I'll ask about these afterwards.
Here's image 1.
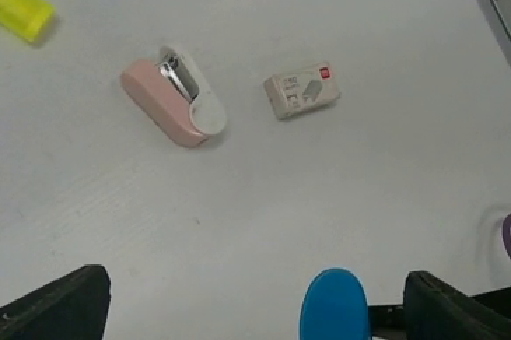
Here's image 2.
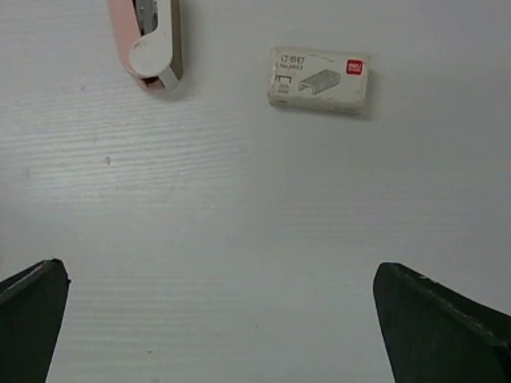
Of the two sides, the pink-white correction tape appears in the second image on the left.
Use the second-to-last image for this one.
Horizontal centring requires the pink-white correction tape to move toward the right.
